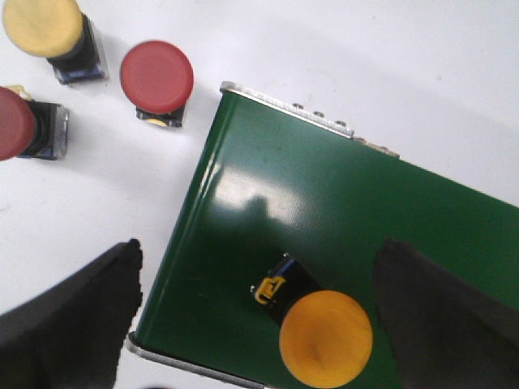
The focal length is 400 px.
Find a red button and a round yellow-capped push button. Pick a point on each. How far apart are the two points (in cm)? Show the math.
Red button: at (156, 69), depth ~ 21.4 cm
Round yellow-capped push button: at (327, 334), depth ~ 16.6 cm
Offset across the image ~ 14.9 cm
Depth offset = 21.4 - 16.6 = 4.8 cm
Total distance = sqrt(offset across the image**2 + depth offset**2) = sqrt(14.9**2 + 4.8**2) = 15.7 cm
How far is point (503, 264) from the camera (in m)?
0.251
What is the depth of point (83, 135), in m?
0.279
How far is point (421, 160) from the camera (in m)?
0.317
